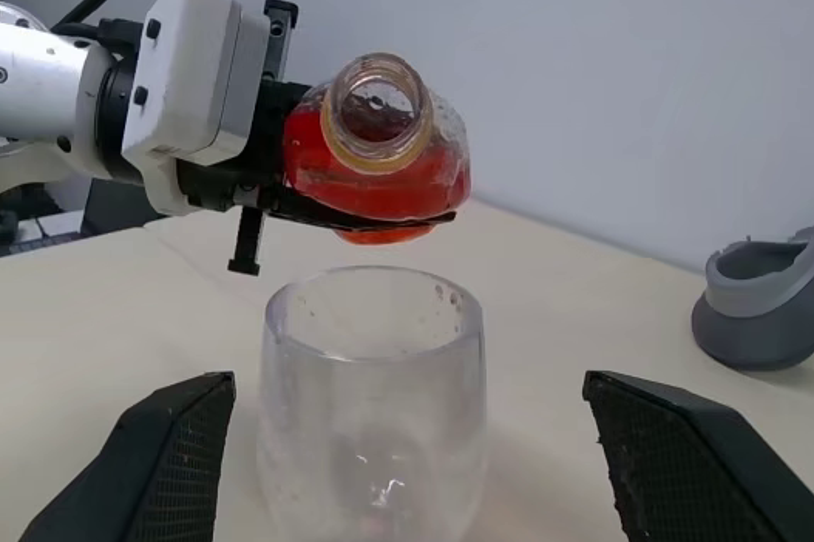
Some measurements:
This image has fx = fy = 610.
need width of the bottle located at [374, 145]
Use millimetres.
59 mm.

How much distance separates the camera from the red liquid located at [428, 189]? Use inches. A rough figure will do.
7 in.

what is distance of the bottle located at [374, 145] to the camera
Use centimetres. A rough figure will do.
18 cm.

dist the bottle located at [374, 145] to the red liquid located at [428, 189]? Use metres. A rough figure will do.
0.02 m.

